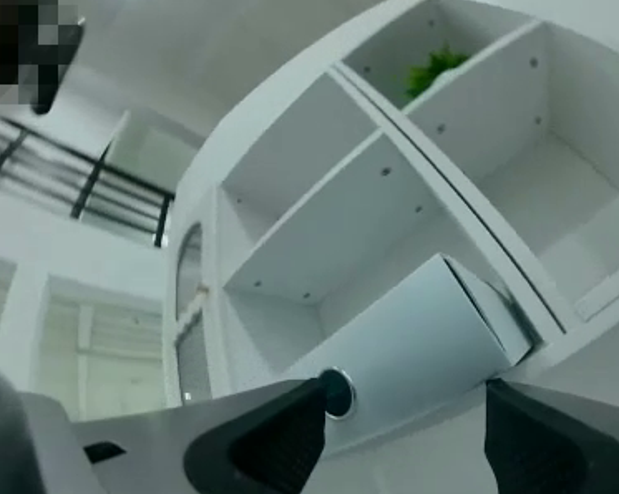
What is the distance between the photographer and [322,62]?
3.985 ft

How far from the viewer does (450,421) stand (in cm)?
31.5

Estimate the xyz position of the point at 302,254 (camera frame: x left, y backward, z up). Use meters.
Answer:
(0.012, -0.465, -0.013)

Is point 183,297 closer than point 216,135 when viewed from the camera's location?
Yes

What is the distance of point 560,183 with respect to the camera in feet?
0.933

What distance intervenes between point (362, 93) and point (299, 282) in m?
0.374

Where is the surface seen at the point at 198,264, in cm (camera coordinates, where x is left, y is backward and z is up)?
(25.5, -59.1, -3.7)

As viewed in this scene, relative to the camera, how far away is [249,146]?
0.617 metres

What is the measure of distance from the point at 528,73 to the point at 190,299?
768mm

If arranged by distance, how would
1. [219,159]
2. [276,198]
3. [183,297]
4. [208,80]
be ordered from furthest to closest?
[208,80]
[219,159]
[276,198]
[183,297]

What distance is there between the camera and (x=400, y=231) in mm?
474

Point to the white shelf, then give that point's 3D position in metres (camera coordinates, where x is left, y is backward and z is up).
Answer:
(414, 150), at (-0.113, -0.259, 0.114)

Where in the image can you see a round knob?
(334, 395)

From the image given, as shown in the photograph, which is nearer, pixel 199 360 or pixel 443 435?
pixel 443 435

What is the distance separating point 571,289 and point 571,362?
0.116m

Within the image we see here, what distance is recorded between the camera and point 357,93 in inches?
14.96

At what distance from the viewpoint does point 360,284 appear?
53.9 centimetres

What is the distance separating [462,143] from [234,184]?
0.556 meters

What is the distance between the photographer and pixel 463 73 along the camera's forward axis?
0.801ft
